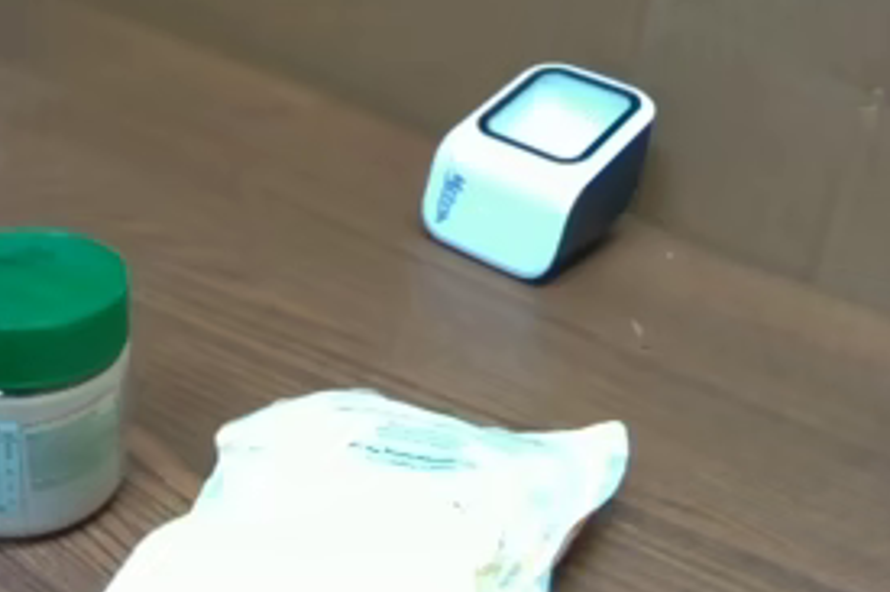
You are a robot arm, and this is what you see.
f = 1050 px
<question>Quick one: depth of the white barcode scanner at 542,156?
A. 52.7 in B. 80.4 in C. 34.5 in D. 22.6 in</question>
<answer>D. 22.6 in</answer>
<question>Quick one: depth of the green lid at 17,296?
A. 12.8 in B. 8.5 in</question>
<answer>A. 12.8 in</answer>
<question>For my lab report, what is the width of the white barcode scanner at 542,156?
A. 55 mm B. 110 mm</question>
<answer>B. 110 mm</answer>
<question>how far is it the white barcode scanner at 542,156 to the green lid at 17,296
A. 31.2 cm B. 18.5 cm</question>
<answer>A. 31.2 cm</answer>
